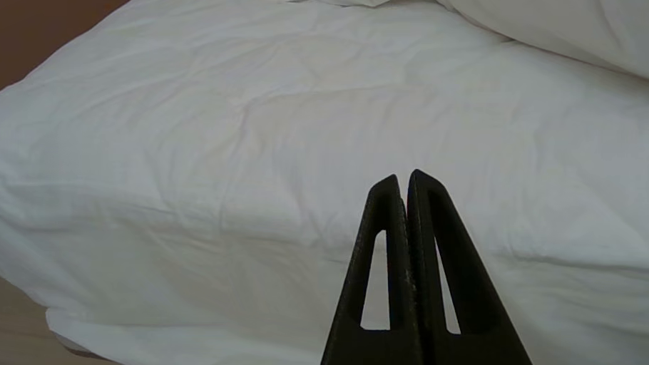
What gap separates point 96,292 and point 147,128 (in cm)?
21.6

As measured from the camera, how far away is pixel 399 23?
2.123 ft

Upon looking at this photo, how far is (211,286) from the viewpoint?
0.509m

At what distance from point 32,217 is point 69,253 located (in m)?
0.054

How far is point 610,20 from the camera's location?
1.346ft

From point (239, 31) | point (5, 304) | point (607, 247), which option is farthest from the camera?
point (5, 304)

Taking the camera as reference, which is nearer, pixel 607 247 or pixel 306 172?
pixel 607 247

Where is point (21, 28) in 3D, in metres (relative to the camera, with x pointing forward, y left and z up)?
(1.502, 0.902, 0.457)

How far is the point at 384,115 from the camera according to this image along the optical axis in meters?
0.476

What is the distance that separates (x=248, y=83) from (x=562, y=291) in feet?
1.308

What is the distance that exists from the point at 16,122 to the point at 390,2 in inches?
20.01

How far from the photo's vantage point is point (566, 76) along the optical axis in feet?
1.625

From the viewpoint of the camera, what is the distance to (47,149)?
1.742ft

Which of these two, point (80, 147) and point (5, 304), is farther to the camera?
point (5, 304)

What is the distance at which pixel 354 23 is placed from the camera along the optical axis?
66.4 cm

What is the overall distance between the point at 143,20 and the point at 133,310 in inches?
17.12

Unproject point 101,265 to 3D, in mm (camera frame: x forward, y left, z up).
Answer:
(541, 249, -95)

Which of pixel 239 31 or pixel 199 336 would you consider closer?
pixel 199 336

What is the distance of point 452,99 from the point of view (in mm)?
487

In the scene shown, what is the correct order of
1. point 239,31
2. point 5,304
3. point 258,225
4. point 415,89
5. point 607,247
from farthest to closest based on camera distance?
point 5,304 → point 239,31 → point 415,89 → point 258,225 → point 607,247

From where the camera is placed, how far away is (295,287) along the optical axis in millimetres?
466

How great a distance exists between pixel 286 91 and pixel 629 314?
1.331 feet

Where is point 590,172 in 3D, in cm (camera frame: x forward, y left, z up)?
(39.1, -23.3, 0.9)
